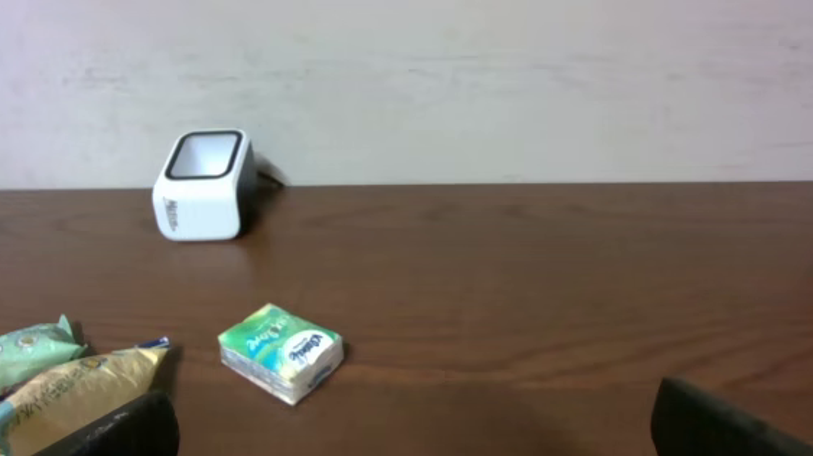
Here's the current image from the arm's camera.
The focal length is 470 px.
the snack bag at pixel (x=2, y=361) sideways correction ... 260 mm to the left
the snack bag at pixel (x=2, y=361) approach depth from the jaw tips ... 170 mm
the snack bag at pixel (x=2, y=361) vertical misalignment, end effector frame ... 113 mm down
